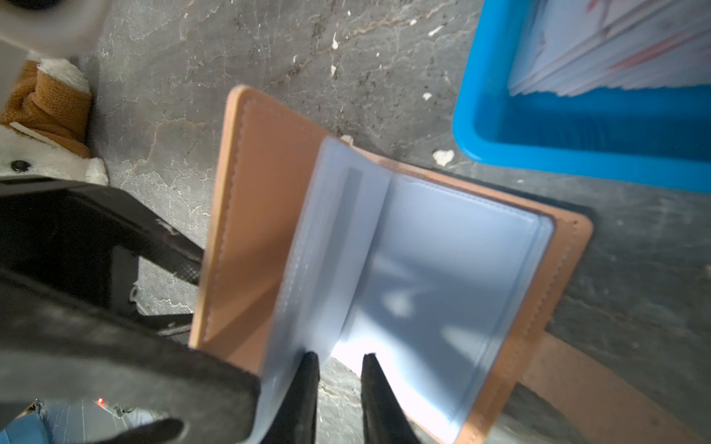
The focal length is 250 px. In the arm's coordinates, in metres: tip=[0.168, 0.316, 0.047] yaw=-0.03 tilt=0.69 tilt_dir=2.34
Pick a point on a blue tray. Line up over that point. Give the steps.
Blue tray: at (635, 136)
Going straight down, the gripper lands at: (377, 332)
Gap right in the image ≈ 0.088 m
Gap up in the image ≈ 0.077 m
Image right, in the arm's axes = (cos(yaw), sin(yaw)) = (cos(-0.03), sin(-0.03)) = (1.000, -0.030)
Image up, in the arm's axes = (-sin(yaw), cos(yaw)) = (0.030, 1.000)
Move = gap right · image right + gap up · image up = 0.088 · (1.000, -0.030) + 0.077 · (0.030, 1.000) = (0.090, 0.074) m
New position = tip + move = (0.168, 0.316) + (0.090, 0.074) = (0.258, 0.390) m
Distance to move = √(0.090² + 0.074²) = 0.117 m
Already lined up (within 0.02 m)? 0.117 ≥ 0.02, so no
